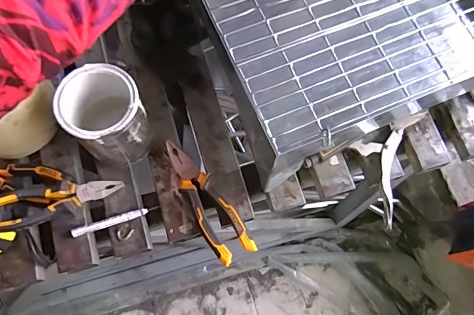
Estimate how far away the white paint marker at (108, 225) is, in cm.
52.7
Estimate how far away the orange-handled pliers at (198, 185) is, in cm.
52.8
